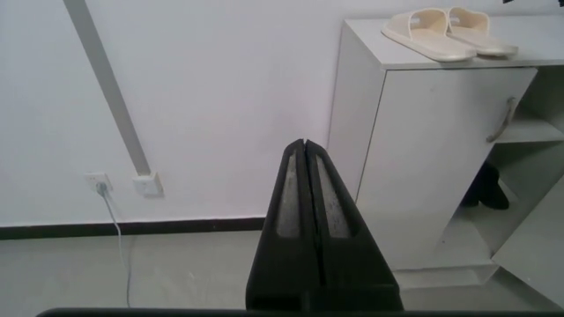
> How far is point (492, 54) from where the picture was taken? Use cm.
34.8 cm
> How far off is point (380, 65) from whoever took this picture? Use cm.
34.6 cm
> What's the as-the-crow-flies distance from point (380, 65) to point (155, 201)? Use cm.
67.0 cm
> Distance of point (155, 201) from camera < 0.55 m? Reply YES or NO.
NO
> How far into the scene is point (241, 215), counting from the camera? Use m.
0.836 m
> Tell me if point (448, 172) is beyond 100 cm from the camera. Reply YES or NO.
NO
